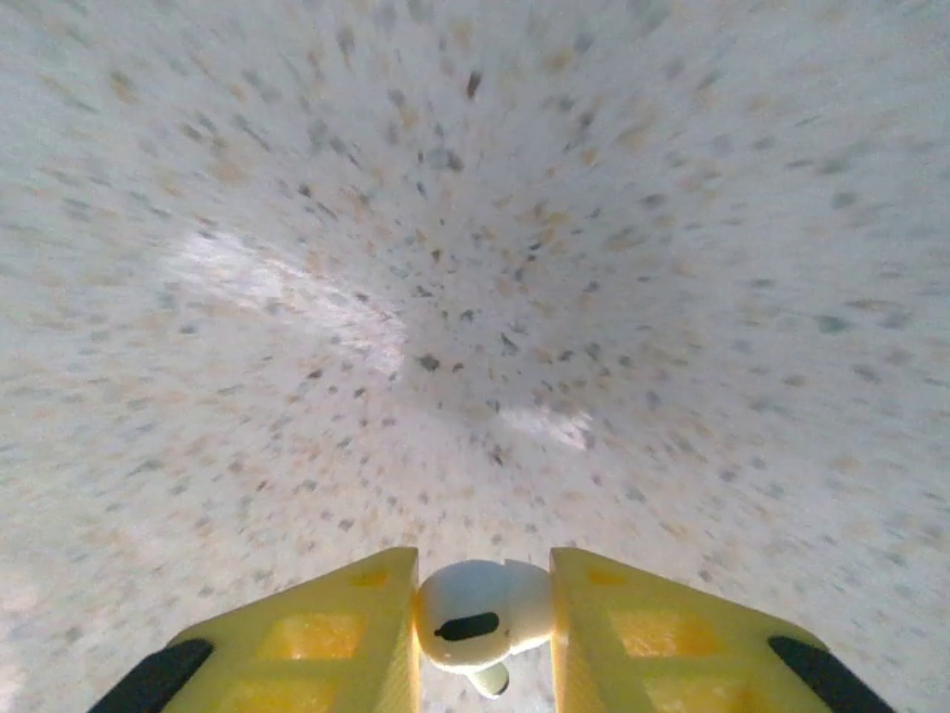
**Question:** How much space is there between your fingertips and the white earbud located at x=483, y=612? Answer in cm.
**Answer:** 1.0 cm.

